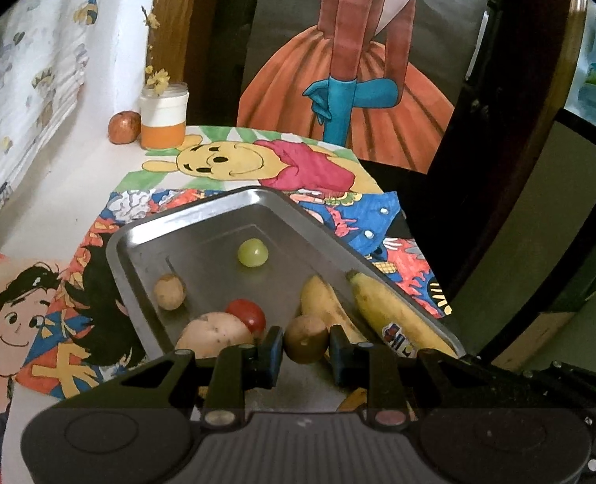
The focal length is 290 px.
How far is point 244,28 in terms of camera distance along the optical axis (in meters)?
0.565

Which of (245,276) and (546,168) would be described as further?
(546,168)

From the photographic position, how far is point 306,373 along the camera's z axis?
188 millimetres

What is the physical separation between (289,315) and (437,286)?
167 mm

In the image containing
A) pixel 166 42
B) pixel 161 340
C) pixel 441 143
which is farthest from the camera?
pixel 441 143

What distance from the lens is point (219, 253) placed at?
266 mm

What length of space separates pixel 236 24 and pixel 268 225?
0.586 meters

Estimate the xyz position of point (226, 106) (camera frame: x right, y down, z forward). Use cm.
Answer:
(-18.9, -36.1, 69.4)

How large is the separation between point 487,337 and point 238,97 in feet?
3.197

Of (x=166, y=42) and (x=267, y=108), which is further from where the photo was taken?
(x=267, y=108)

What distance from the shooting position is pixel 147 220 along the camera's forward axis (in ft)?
0.871

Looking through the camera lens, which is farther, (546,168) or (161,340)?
(546,168)

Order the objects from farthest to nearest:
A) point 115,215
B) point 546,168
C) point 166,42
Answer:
1. point 546,168
2. point 166,42
3. point 115,215

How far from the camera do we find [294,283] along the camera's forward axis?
25.4 centimetres

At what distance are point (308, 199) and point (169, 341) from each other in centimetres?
23.4

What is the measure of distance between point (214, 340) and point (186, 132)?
0.463m

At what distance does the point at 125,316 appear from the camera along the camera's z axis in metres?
0.192

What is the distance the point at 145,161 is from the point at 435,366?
1.494 feet

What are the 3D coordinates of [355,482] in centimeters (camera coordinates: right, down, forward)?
(1.0, 4.1, 3.7)

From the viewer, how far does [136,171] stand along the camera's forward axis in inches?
14.50

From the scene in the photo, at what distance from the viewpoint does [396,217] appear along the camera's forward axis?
1.169 ft

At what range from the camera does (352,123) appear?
745 mm

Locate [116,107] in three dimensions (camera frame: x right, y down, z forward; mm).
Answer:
(-354, -270, 445)
